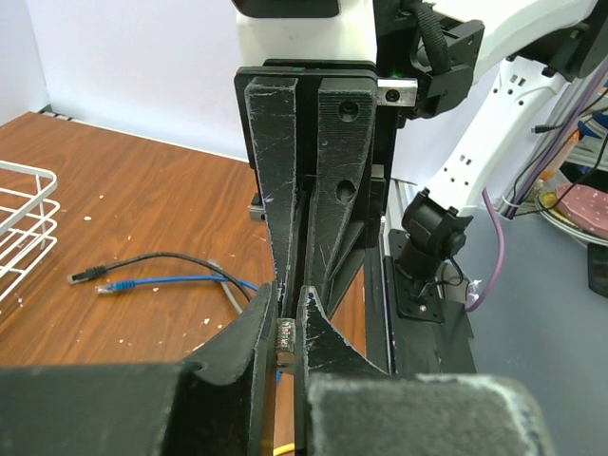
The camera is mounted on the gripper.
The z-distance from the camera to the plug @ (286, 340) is twelve centimetres.
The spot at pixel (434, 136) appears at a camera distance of seventy-seven centimetres.
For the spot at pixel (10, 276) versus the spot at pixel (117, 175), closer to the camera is the spot at pixel (10, 276).
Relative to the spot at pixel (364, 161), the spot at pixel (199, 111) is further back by sixty-three centimetres.
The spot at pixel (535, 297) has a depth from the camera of sixty-three centimetres.
